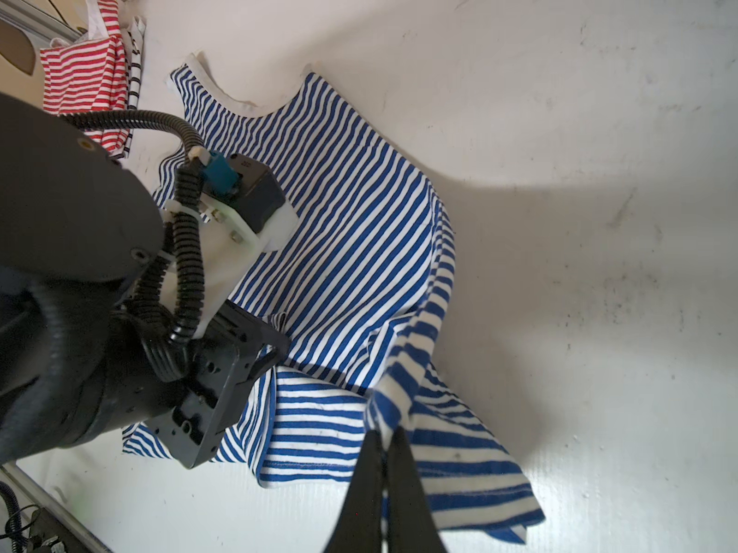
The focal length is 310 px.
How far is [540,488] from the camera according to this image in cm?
16.6

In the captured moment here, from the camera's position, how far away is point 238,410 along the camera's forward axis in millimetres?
178

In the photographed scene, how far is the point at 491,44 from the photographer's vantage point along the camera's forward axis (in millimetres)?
198

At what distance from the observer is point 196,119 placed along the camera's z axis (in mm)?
358

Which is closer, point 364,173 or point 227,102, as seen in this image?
point 364,173

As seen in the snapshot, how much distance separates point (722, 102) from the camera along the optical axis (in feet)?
0.456

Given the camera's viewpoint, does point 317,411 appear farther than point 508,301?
Yes

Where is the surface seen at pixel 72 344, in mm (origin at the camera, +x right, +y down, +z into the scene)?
(-86, 18, 95)

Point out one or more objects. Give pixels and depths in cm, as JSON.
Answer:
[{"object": "shoulder straps", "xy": [191, 76], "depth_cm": 36.3}, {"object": "hem", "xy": [313, 467], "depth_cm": 23.6}]

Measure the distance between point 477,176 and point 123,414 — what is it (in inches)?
8.63

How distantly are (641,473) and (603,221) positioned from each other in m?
0.118

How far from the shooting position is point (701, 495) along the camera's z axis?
0.440 feet

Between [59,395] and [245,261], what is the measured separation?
0.293ft

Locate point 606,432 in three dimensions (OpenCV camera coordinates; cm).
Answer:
(12.1, 7.5, 15.3)

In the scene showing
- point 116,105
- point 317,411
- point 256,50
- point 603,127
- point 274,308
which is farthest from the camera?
point 116,105

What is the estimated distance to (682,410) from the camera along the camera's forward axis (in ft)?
0.457

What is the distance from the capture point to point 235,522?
0.919ft

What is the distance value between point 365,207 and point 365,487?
0.620 feet
